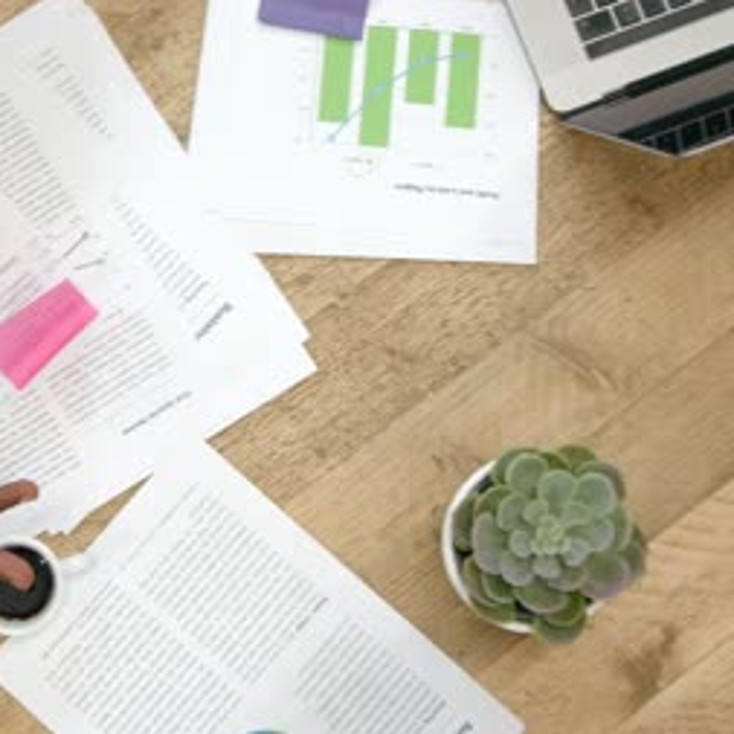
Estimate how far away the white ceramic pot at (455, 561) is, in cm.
90.1
